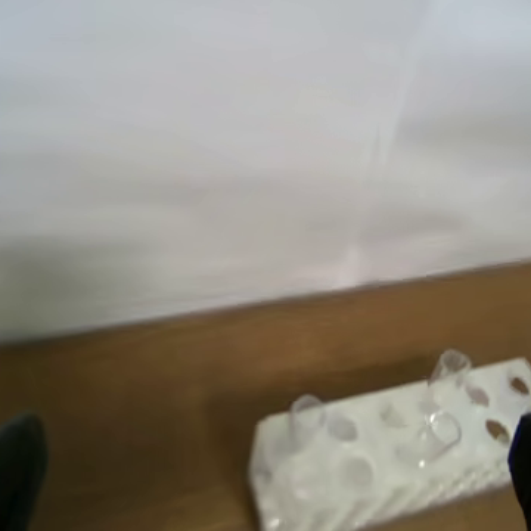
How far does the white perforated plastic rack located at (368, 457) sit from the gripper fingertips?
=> Distance from the claw tips to the white perforated plastic rack located at (368, 457) is estimated at 17.3 cm.
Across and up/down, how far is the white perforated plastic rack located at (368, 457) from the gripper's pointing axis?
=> In the gripper frame, pointing the fingers straight at the white perforated plastic rack located at (368, 457) calls for a shift of 4.5 cm to the right and 12.6 cm down.
